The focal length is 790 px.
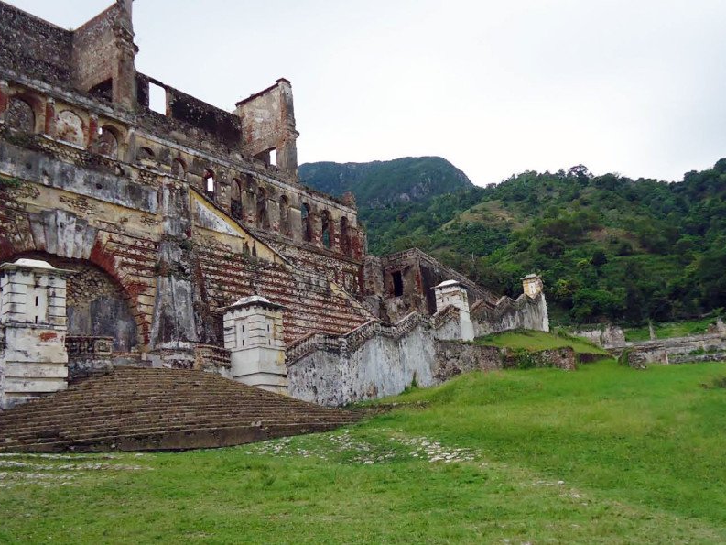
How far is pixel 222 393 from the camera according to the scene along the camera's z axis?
13145mm

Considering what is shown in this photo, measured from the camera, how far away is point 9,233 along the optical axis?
15.4 m

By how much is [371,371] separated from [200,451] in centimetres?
834

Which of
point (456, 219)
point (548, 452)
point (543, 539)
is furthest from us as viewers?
point (456, 219)

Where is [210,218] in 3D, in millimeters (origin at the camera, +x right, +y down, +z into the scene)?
(-4036, -1426, 20881)

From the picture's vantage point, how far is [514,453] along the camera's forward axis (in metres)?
9.67

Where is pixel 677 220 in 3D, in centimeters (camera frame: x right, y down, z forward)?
(2580, -428, 6462)

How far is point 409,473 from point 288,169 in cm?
2504

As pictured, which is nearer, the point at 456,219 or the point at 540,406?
the point at 540,406

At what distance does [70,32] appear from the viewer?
90.2 feet

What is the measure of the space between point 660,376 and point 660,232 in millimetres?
47144

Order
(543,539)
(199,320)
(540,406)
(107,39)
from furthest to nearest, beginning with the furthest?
(107,39), (199,320), (540,406), (543,539)

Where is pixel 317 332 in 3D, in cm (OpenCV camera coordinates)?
(-100, 132, 1727)

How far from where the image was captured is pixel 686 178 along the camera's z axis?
78.5m

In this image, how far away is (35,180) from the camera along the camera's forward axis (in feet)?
53.4

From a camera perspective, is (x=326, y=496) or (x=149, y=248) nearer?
(x=326, y=496)

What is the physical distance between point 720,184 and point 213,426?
71.2 meters

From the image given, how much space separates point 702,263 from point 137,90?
35.6 m

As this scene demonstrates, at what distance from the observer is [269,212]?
31.1 m

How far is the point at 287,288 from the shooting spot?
21.0m

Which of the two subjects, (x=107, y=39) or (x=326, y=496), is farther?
(x=107, y=39)

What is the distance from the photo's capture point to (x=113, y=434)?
1026cm

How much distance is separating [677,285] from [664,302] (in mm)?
1609
